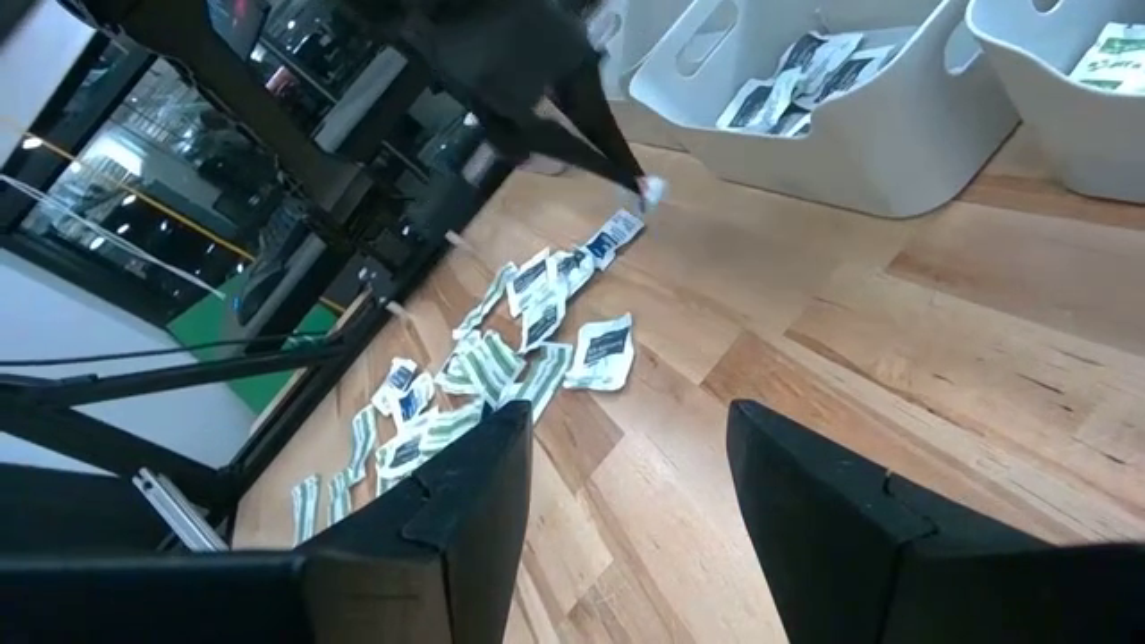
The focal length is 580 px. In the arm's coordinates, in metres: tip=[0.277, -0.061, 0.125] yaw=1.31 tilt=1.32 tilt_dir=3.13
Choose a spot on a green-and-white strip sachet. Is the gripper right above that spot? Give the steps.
Green-and-white strip sachet: pixel (507, 274)
Spot straight below the gripper: (927, 635)
Gap right in the image ≈ -0.212 m
Gap up in the image ≈ 0.355 m
Image right, in the arm's axes = (cos(yaw), sin(yaw)) = (cos(1.31), sin(1.31)) = (0.258, 0.966)
Image up, in the arm's axes = (-sin(yaw), cos(yaw)) = (-0.966, 0.258)
Move = gap right × image right + gap up × image up = -0.212 × (0.258, 0.966) + 0.355 × (-0.966, 0.258) = (-0.398, -0.113) m
New position = tip + move = (0.277, -0.061) + (-0.398, -0.113) = (-0.121, -0.174) m
Length of the move = √((-0.398)² + (-0.113)²) = 0.414 m
Lined up (within 0.02 m)? 0.414 ≥ 0.02, so no
